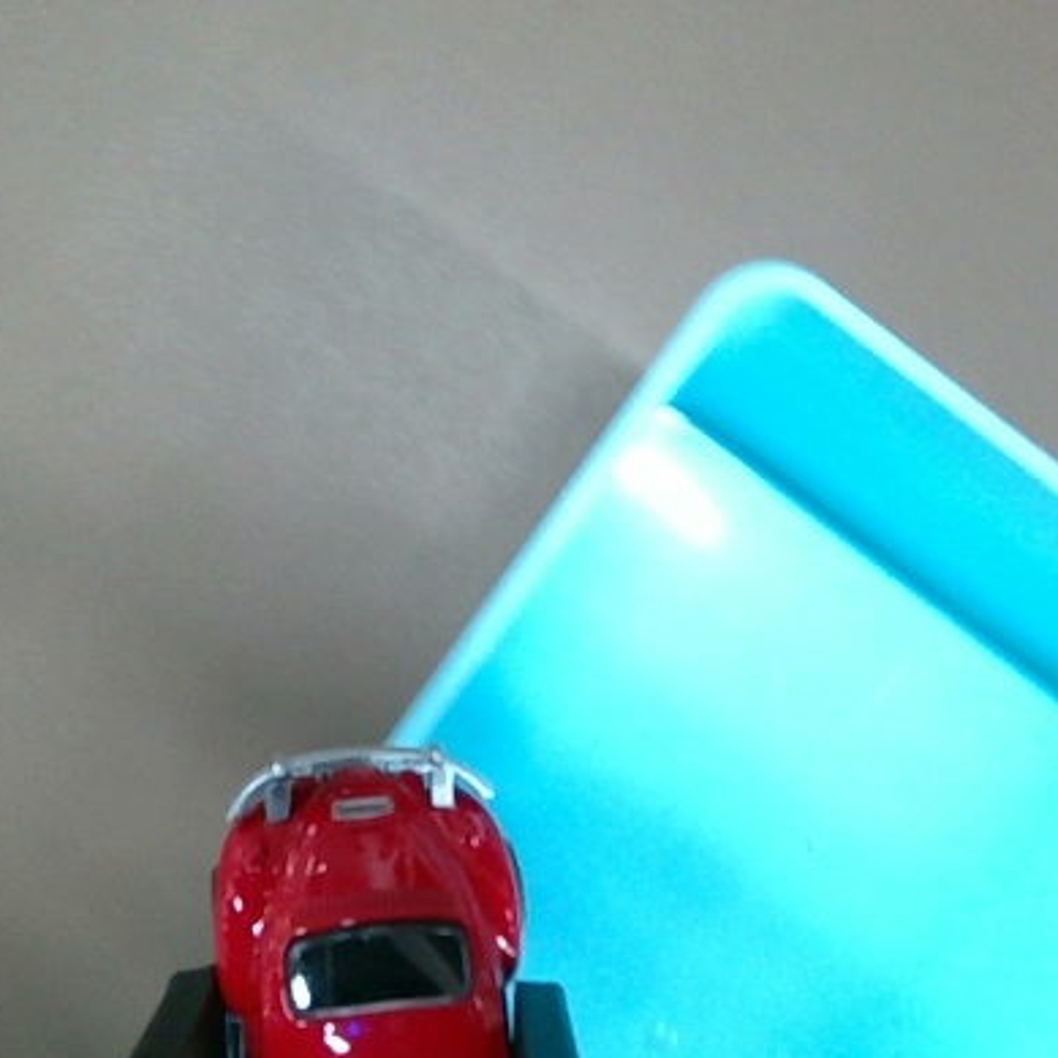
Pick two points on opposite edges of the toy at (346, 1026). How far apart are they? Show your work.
True size ≈ 3.8 cm
Opposite edges: (235, 1027), (507, 1025)
Size in the image = √((507 − 235)² + (1027 − 1025)²) = 272 px
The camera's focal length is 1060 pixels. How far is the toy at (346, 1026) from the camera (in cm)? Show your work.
Depth = focal length × true size ÷ size in the image = 1060 × 3.8 ÷ 272 = 14.8 cm
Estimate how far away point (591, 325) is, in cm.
28.4
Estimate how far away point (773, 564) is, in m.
0.289
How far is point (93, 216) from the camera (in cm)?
28.3
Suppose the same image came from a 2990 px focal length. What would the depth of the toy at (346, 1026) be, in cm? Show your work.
Depth = focal length × true size ÷ size in the image = 2990 × 3.8 ÷ 272 = 41.8 cm
